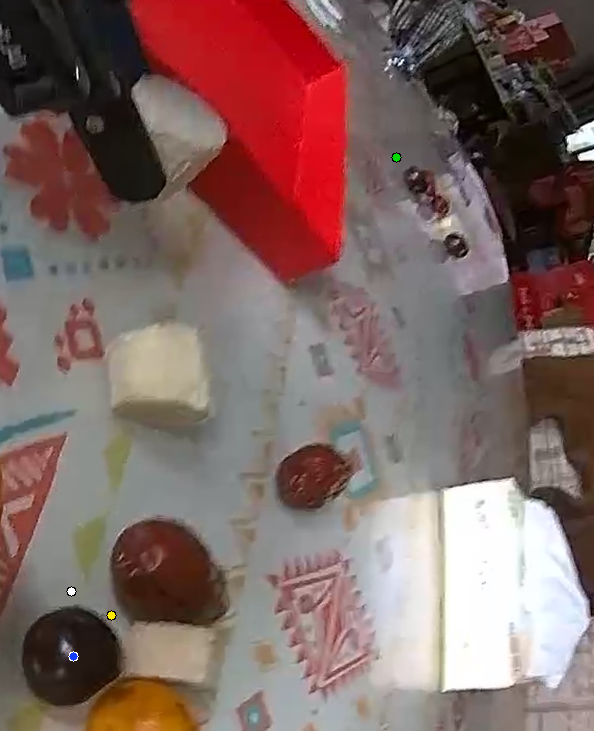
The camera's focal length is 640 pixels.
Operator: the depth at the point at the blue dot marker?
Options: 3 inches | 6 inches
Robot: 6 inches
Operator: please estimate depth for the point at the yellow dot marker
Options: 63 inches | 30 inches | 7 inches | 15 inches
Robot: 7 inches
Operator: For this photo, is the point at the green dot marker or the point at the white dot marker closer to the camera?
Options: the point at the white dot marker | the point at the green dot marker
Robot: the point at the white dot marker
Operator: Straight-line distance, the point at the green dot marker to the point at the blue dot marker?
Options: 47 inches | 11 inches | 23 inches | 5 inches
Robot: 23 inches
